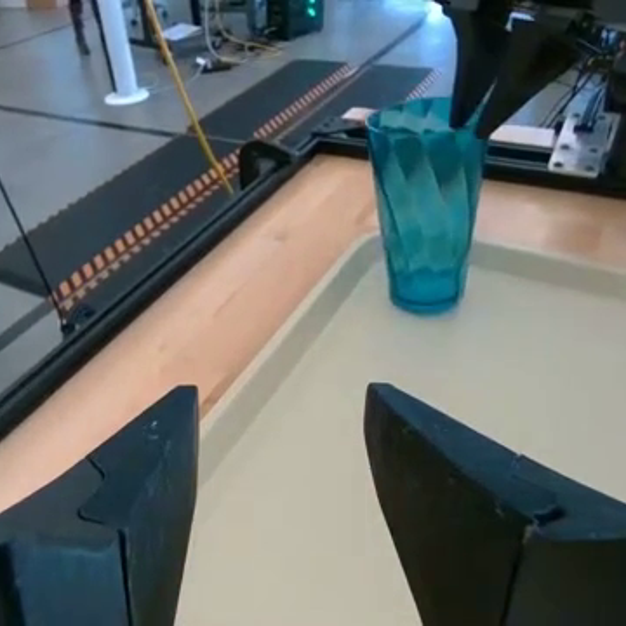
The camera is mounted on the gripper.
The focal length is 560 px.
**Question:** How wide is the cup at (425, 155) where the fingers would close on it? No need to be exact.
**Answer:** 7 centimeters

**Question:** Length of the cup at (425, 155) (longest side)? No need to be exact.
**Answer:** 17 centimeters

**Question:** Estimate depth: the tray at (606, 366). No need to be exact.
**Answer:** 42 centimeters

